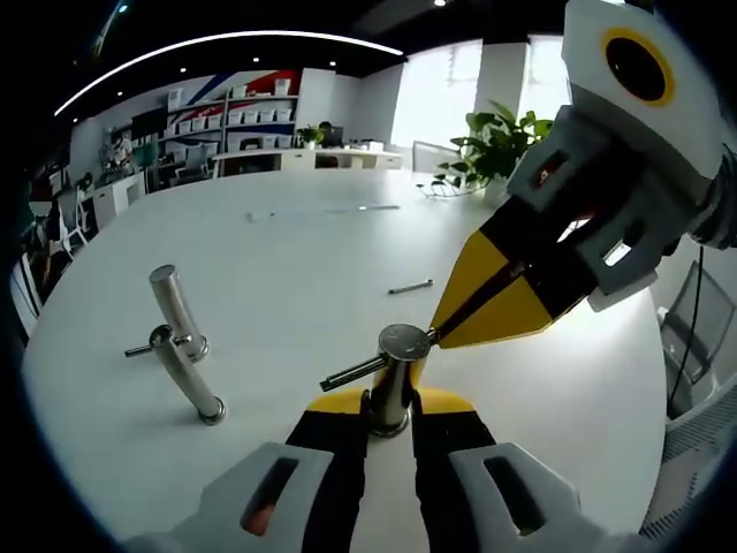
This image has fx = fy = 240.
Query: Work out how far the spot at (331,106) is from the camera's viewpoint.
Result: The depth is 4176 mm.
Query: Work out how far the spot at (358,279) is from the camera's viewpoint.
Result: The depth is 238 mm.
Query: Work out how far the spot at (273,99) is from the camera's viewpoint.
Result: The depth is 3468 mm.
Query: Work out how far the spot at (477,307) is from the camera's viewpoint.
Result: The depth is 96 mm.
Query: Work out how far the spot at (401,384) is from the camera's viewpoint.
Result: The depth is 89 mm.
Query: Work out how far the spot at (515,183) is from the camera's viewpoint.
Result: The depth is 89 mm.
